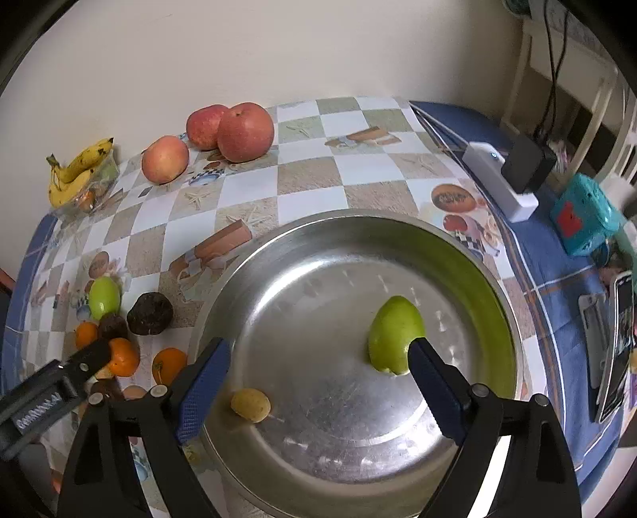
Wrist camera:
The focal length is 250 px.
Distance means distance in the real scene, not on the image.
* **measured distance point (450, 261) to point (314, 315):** 11.5 centimeters
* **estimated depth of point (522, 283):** 17.4 centimeters
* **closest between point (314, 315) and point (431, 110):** Point (314, 315)
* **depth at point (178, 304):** 20.0 centimeters
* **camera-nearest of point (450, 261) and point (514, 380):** Point (514, 380)
